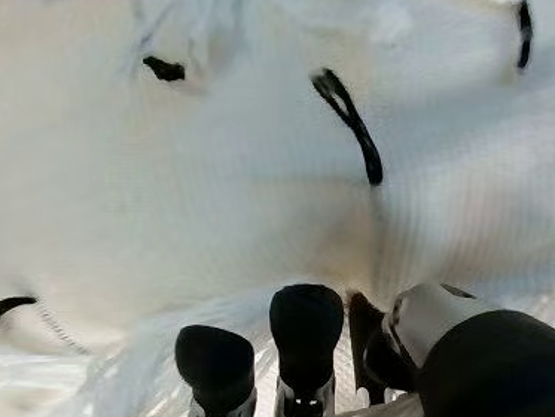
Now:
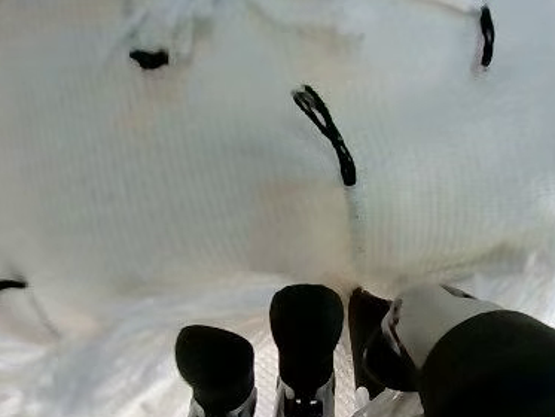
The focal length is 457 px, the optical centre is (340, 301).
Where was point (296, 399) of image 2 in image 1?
on the gripper
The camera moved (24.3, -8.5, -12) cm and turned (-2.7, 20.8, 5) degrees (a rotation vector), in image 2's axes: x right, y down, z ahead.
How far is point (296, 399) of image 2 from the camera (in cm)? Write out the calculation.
In image 1: it moves with the camera, so can't triangulate
Estimated depth: about 11.1 cm
